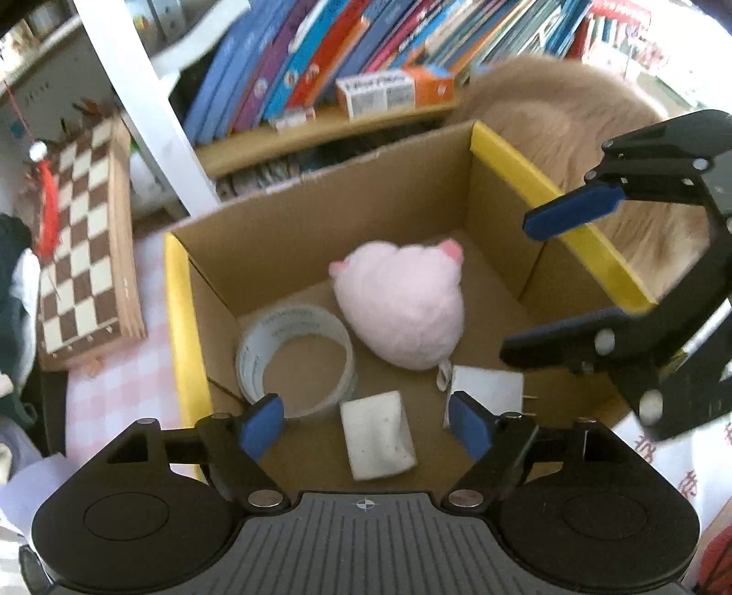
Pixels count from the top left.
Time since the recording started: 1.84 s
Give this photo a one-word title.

Unboxing

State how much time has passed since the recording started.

1.84 seconds

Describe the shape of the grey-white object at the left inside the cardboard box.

It is a round ring with a wide open centre.

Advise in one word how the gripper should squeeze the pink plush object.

Gently

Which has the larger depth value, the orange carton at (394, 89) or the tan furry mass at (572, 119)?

the orange carton

